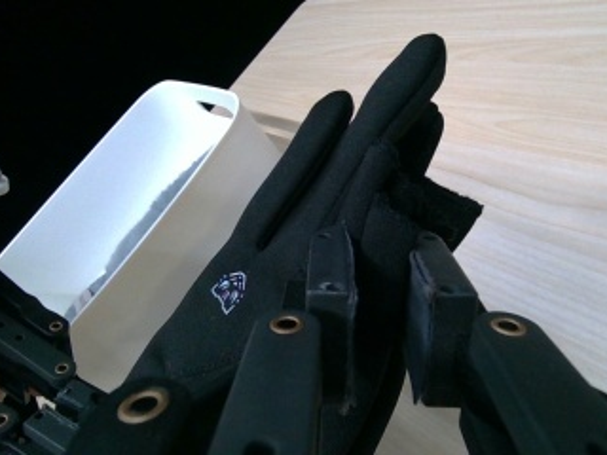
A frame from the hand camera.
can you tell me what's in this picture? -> a robot gripper is reaching over a black glove with a small white logo, next to a white bin on a light wooden table.
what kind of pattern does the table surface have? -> light wood grain
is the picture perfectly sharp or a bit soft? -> a bit soft and grainy
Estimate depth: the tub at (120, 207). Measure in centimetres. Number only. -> 47.3
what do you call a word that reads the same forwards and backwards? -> a palindrome
